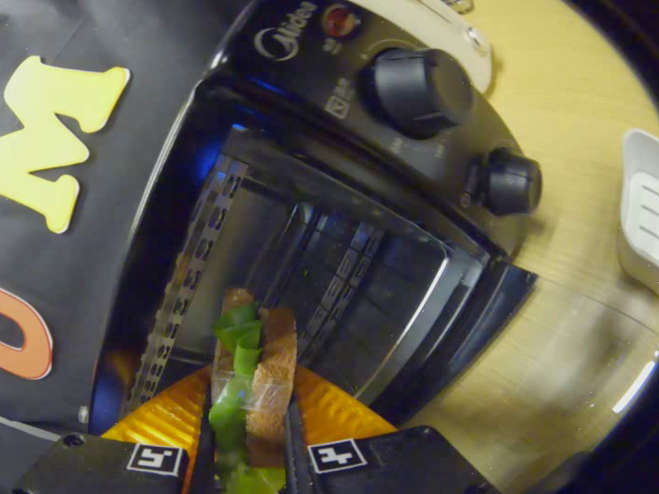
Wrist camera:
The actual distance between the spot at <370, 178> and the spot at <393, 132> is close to 0.8 in.
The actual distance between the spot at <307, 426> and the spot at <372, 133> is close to 4.1 in.
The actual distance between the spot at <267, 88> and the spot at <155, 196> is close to 1.8 in.
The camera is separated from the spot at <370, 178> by 4.0 in.
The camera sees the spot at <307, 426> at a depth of 3.1 in.
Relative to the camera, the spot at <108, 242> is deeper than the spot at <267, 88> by 13.4 in.
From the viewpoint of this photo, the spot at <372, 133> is 3.4 in away.
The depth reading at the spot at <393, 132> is 3.5 in.
